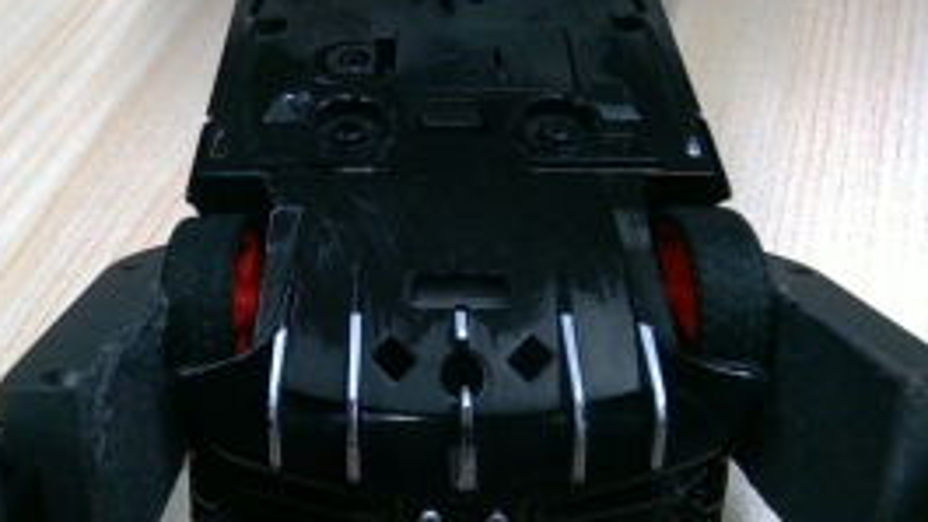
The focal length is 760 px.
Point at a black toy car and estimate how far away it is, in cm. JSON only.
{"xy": [471, 289], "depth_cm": 7.5}
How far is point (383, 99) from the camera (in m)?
0.090
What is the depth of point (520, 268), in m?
0.075
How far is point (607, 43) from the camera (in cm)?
9.4
